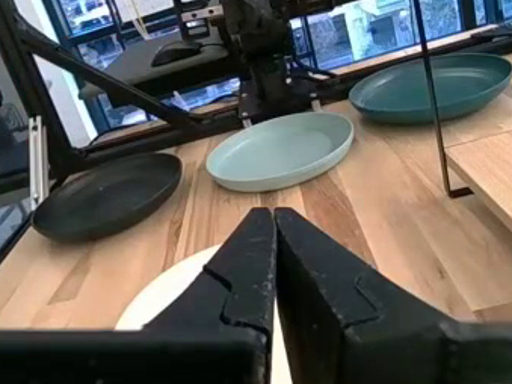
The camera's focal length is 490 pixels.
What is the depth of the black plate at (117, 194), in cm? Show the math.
True span ≈ 19.0 cm
Opposite edges: (41, 233), (180, 164)
Span in pixels = √((180 - 41)² + (233 - 164)²) = 155 px
Depth = focal length · true span / span in pixels = 490 · 19.0 / 155 = 60.1 cm
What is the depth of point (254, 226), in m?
0.093
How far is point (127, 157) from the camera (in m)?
0.735
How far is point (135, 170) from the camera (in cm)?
70.5
